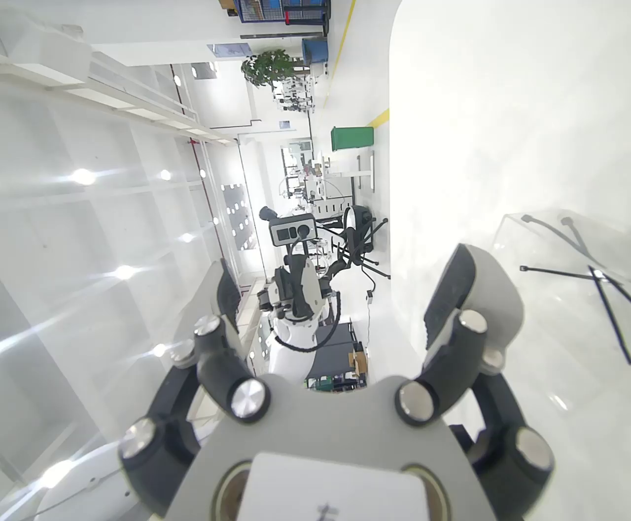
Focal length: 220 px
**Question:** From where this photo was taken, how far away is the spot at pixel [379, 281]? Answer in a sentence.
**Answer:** In camera coordinates, the spot at pixel [379, 281] has a depth of 2937 mm.

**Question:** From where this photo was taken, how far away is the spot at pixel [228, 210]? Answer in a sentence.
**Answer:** In camera coordinates, the spot at pixel [228, 210] has a depth of 7273 mm.

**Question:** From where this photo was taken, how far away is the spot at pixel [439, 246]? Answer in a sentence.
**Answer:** In camera coordinates, the spot at pixel [439, 246] has a depth of 300 mm.

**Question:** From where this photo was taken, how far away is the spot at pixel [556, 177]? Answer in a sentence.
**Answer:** In camera coordinates, the spot at pixel [556, 177] has a depth of 150 mm.

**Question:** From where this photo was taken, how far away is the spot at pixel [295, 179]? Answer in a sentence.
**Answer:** In camera coordinates, the spot at pixel [295, 179] has a depth of 6713 mm.

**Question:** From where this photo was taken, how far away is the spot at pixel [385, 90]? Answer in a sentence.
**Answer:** In camera coordinates, the spot at pixel [385, 90] has a depth of 1999 mm.

